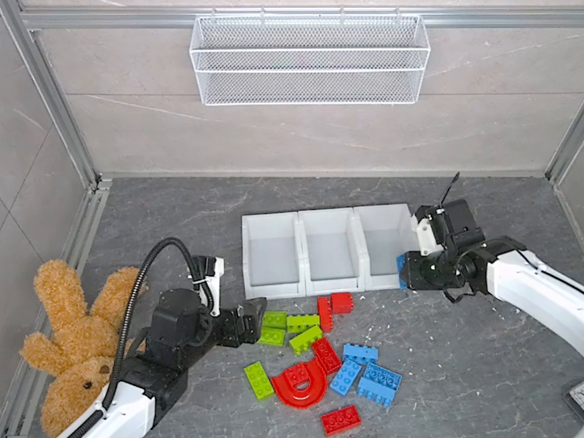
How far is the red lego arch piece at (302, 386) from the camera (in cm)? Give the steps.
True size ~ 9.0 cm
Endpoints: (284, 404), (320, 368)
Apparent size = sqrt((320 - 284)**2 + (404 - 368)**2) = 51 px
Focal length ~ 490 px
Distance from the camera = focal length * true size / apparent size = 490 * 9.0 / 51 = 86.5 cm
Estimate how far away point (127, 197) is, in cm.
119.1
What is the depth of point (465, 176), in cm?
123.8
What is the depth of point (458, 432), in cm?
84.1
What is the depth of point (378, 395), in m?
0.855
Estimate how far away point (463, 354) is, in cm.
93.4
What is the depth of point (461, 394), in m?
0.884
